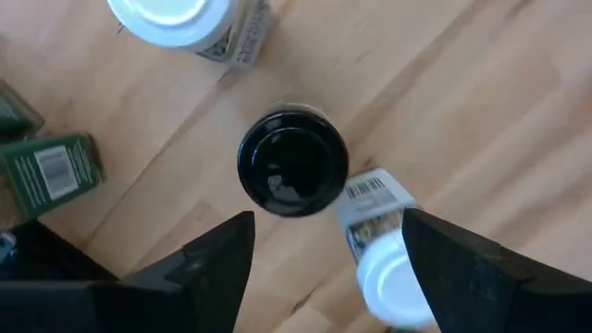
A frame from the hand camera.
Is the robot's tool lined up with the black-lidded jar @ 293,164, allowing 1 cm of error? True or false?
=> False
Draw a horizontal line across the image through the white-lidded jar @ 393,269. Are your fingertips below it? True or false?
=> False
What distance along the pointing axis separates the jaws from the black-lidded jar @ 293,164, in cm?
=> Roughly 1.3 cm
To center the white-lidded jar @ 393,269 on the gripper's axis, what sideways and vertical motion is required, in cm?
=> 3.0 cm to the right; 2.8 cm down
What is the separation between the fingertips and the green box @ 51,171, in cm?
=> Roughly 18.1 cm
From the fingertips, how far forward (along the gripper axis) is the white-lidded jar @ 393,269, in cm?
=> Roughly 0.8 cm
